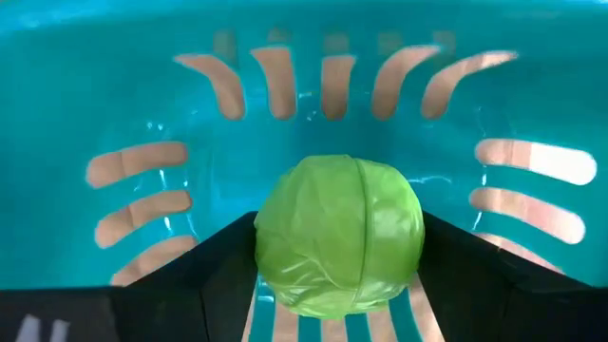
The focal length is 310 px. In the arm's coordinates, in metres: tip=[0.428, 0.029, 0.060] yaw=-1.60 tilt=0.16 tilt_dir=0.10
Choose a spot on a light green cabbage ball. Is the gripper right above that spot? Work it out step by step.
Light green cabbage ball: pixel (339, 236)
Going straight down, the gripper lands at: (340, 223)
Error right in the picture ≈ -0.002 m
Error up in the picture ≈ 0.008 m, after correcting for the viewing angle (in raw pixels, the point is below the landing spot)
Picture right, in the arm's axes = (cos(yaw), sin(yaw)) = (cos(-1.60), sin(-1.60)) = (-0.029, -1.000)
Picture up, in the arm's axes = (-sin(yaw), cos(yaw)) = (1.000, -0.029)
Move = error right × picture right + error up × picture up = -0.002 × (-0.029, -1.000) + 0.008 × (1.000, -0.029) = (0.008, 0.002) m
Goal = tip + move = (0.428, 0.029) + (0.008, 0.002) = (0.436, 0.031) m
Distance to move = √(0.008² + 0.002²) = 0.008 m
Lined up (within 0.02 m)? 0.008 < 0.02, so yes
